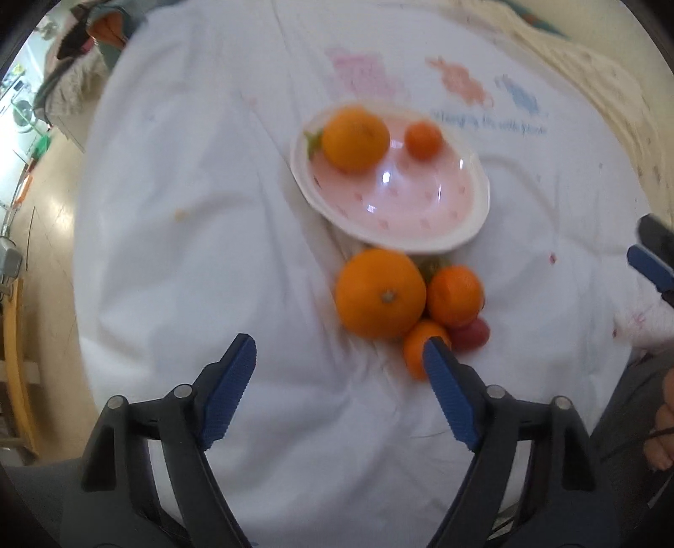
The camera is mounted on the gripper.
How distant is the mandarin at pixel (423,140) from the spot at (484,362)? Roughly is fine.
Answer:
Going straight from the spot at (484,362) to the mandarin at pixel (423,140) covers 22 centimeters.
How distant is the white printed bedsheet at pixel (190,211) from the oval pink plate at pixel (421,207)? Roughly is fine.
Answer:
Going straight from the oval pink plate at pixel (421,207) to the white printed bedsheet at pixel (190,211) covers 21 centimeters.
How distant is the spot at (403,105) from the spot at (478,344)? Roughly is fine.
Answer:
Going straight from the spot at (478,344) to the spot at (403,105) covers 27 centimeters.
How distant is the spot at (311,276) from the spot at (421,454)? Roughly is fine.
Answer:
Going straight from the spot at (421,454) to the spot at (311,276) covers 16 centimeters.
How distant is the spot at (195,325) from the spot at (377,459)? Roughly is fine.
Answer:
Going straight from the spot at (377,459) to the spot at (195,325) covers 16 centimeters.
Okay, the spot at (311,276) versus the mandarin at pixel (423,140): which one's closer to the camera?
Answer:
For the spot at (311,276) versus the mandarin at pixel (423,140), closer to the camera is the spot at (311,276).
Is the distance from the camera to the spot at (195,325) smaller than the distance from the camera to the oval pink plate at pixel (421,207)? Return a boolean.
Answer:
True
